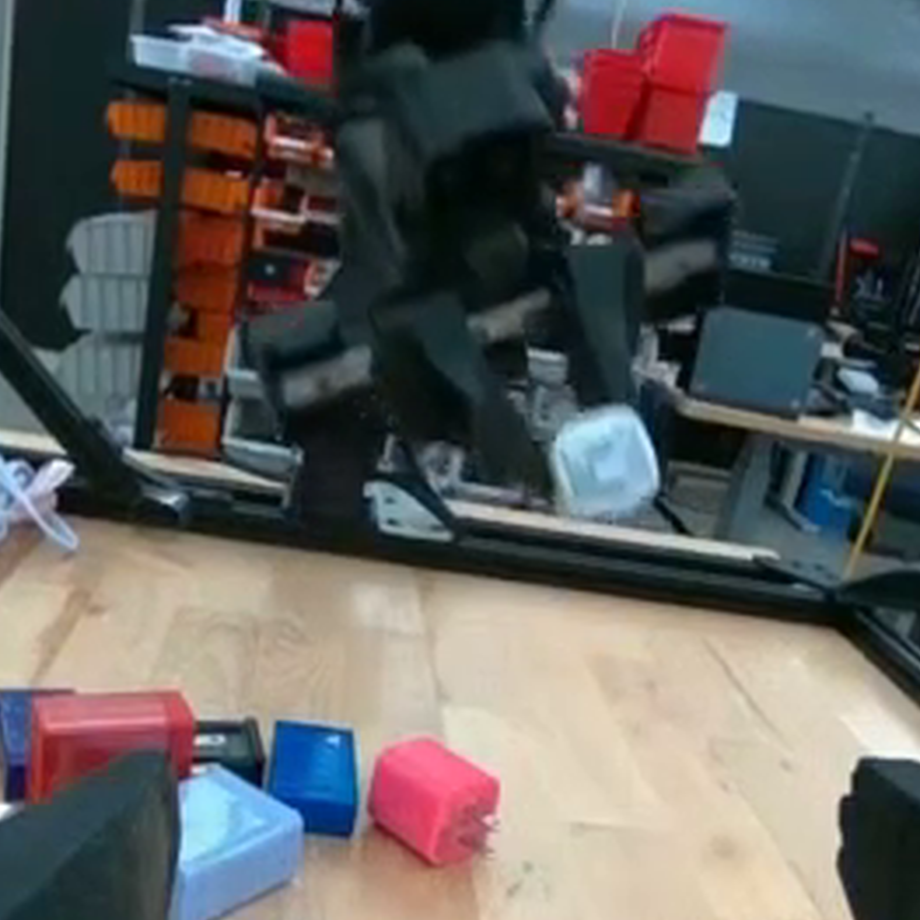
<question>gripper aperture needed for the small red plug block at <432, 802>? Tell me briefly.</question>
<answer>Close to 5.0 centimeters.</answer>
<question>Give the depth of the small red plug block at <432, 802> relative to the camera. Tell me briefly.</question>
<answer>42.4 centimeters, roughly.</answer>
